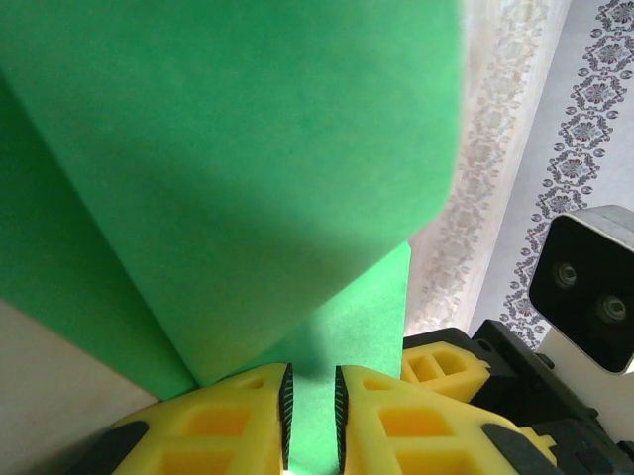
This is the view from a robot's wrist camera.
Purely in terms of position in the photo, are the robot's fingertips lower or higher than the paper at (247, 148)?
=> Lower.
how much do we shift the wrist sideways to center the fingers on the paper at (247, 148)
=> Left 1.1 cm.
